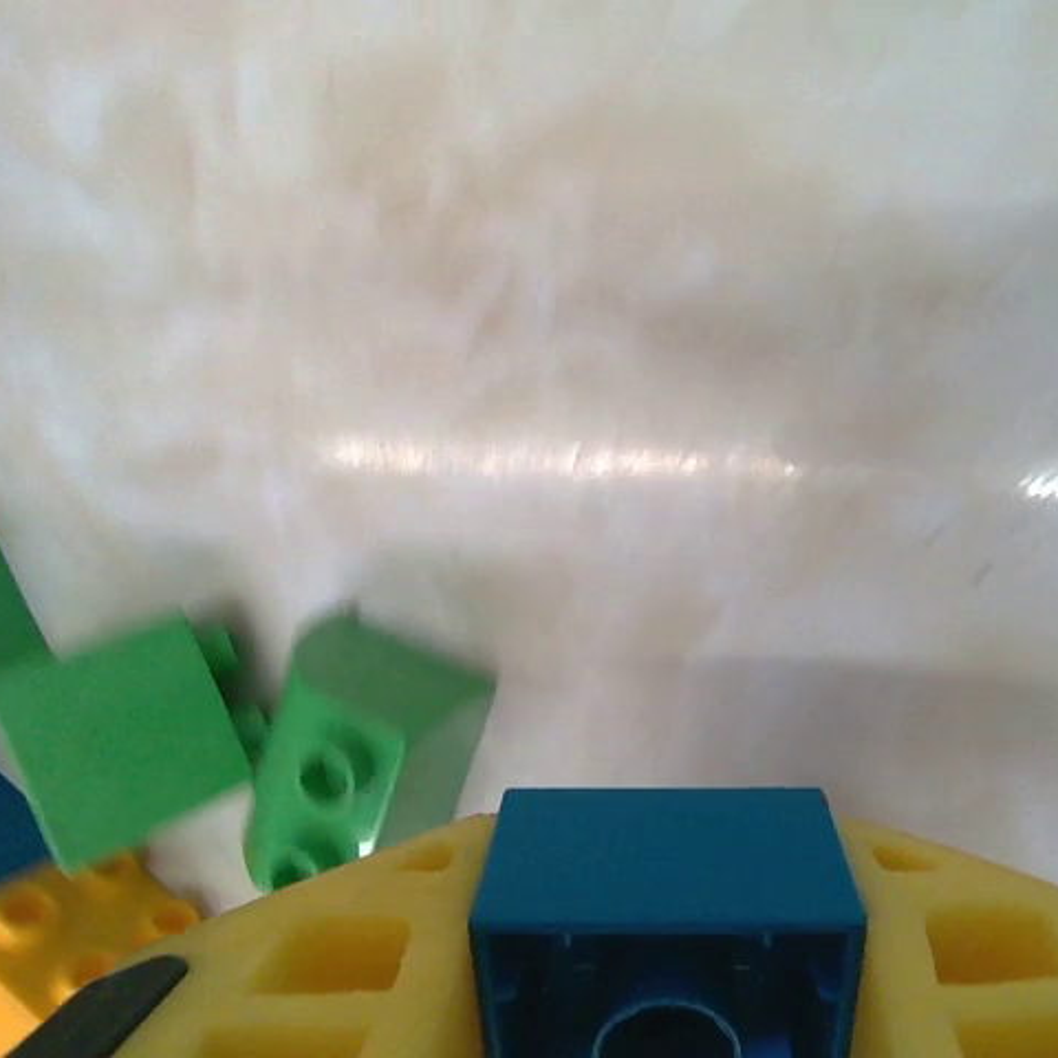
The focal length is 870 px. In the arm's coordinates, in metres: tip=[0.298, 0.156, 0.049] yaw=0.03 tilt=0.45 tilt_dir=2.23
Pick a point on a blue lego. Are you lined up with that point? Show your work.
Blue lego: at (684, 924)
Going straight down, the gripper lands at: (649, 866)
Offset right in the picture ≈ 0.010 m
Offset up in the picture ≈ 0.009 m, after correcting for the viewing angle (in raw pixels, the point is below the landing spot)
Picture right, in the arm's axes = (cos(yaw), sin(yaw)) = (cos(0.03), sin(0.03)) = (1.000, 0.030)
Picture up, in the arm's axes = (-sin(yaw), cos(yaw)) = (-0.030, 1.000)
Move = offset right × picture right + offset up × picture up = 0.010 × (1.000, 0.030) + 0.009 × (-0.030, 1.000) = (0.010, 0.009) m
New position = tip + move = (0.298, 0.156) + (0.010, 0.009) = (0.308, 0.165) m
Distance to move = √(0.010² + 0.009²) = 0.013 m
Lined up (within 0.02 m)? 0.013 < 0.02, so yes
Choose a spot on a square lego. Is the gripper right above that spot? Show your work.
Square lego: at (122, 737)
Going straight down, the gripper lands at: (649, 866)
Offset right in the picture ≈ -0.088 m
Offset up in the picture ≈ 0.002 m
Picture right, in the arm's axes = (cos(yaw), sin(yaw)) = (cos(0.03), sin(0.03)) = (1.000, 0.030)
Picture up, in the arm's axes = (-sin(yaw), cos(yaw)) = (-0.030, 1.000)
Move = offset right × picture right + offset up × picture up = -0.088 × (1.000, 0.030) + 0.002 × (-0.030, 1.000) = (-0.088, -0.001) m
New position = tip + move = (0.298, 0.156) + (-0.088, -0.001) = (0.210, 0.155) m
Distance to move = √((-0.088)² + (-0.001)²) = 0.088 m
Lined up (within 0.02 m)? 0.088 ≥ 0.02, so no
